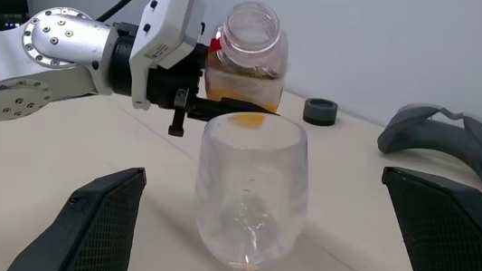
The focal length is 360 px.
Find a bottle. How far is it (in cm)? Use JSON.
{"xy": [246, 68], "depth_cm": 25.1}
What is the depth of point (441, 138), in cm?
50.4
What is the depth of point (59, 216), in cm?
7.0
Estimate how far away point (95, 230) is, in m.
0.069
